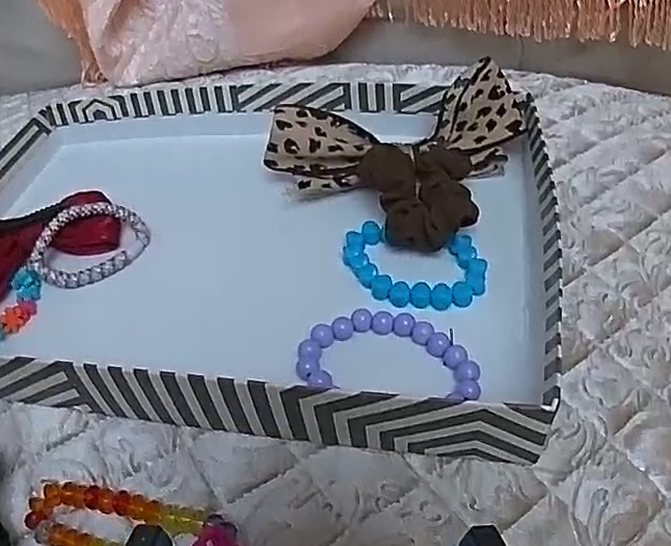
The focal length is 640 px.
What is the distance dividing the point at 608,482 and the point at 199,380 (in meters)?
0.153

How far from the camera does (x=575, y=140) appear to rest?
38.5 cm

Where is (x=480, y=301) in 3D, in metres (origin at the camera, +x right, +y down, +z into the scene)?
(0.065, 0.012, 0.282)

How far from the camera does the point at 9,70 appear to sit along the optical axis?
0.610 m

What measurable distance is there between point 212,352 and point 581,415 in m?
0.157

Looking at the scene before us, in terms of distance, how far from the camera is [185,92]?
400mm

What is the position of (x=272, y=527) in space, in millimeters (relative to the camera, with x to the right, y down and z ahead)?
(-22, 88, 210)

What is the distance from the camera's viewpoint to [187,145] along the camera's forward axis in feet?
1.346

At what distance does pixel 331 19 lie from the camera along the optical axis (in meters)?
0.460

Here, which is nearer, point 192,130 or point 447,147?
point 447,147

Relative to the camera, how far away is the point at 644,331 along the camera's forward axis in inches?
10.39

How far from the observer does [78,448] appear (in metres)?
0.243

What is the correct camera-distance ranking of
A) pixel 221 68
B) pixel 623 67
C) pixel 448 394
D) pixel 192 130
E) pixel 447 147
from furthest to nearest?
1. pixel 221 68
2. pixel 623 67
3. pixel 192 130
4. pixel 447 147
5. pixel 448 394

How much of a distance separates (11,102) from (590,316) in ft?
1.879

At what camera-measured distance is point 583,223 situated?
0.322 meters

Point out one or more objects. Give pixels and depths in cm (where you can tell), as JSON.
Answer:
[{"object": "striped tray", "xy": [197, 409], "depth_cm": 23.3}, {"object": "blue bead bracelet", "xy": [413, 269]}, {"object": "purple bead bracelet", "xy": [387, 354]}]

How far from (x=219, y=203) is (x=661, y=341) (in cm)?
24.0

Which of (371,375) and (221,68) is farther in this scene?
(221,68)
